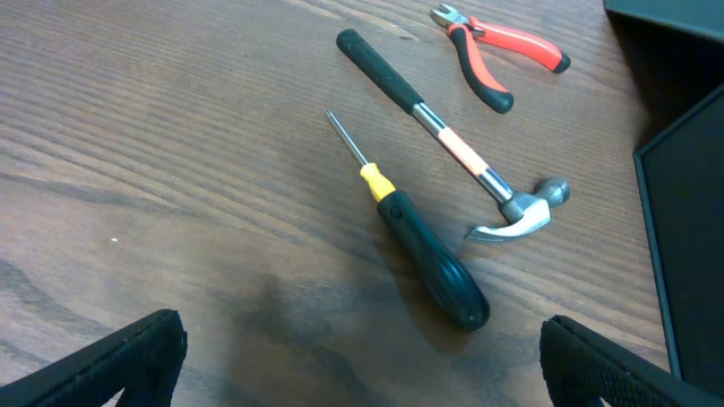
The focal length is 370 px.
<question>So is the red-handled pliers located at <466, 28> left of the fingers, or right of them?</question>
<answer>Right</answer>
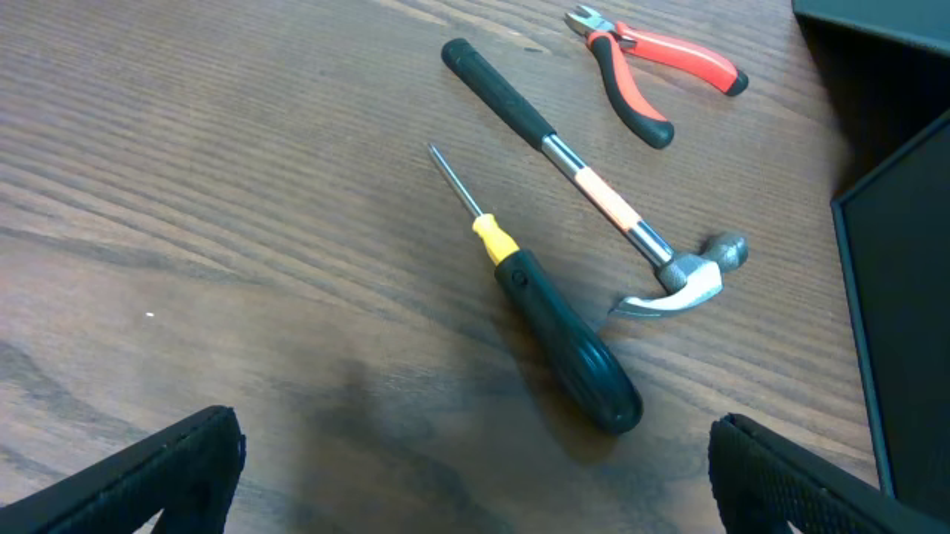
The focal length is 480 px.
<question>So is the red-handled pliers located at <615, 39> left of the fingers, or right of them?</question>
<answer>Right</answer>
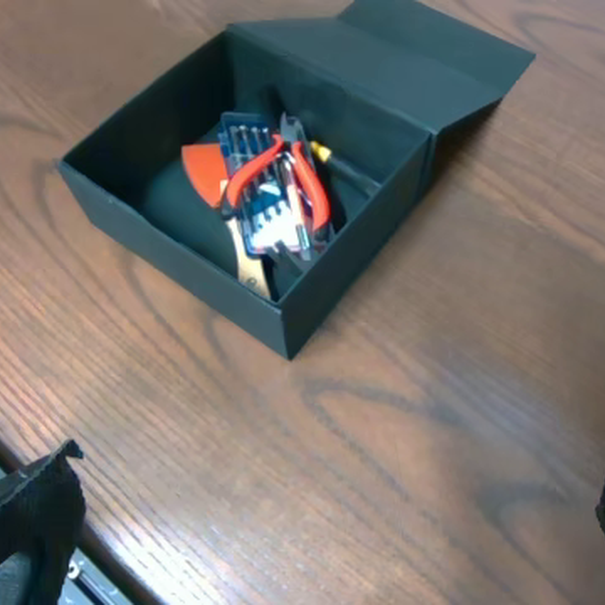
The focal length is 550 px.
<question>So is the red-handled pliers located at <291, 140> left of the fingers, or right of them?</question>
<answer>Left</answer>
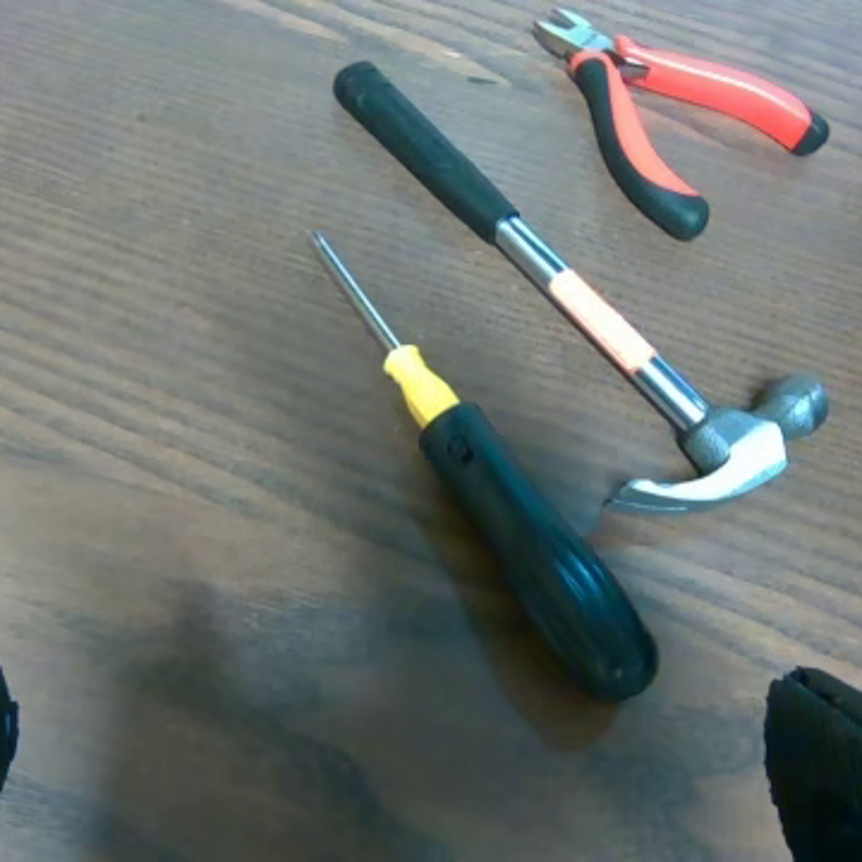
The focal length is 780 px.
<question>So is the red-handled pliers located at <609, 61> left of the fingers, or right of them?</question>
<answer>Right</answer>
